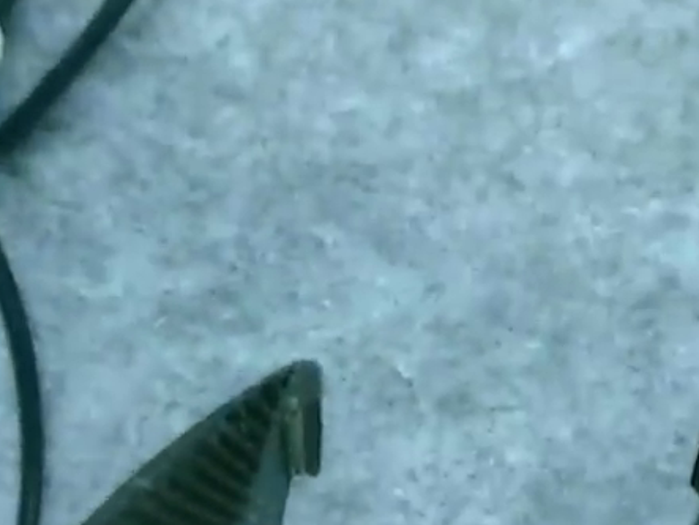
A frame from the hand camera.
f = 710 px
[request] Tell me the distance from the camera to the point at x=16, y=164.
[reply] 11.6 centimetres.
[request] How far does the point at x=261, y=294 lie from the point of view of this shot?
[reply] 12.0 centimetres.
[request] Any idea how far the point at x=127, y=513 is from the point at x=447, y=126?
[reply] 7.5 centimetres.
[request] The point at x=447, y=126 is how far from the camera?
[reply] 11.8 centimetres.
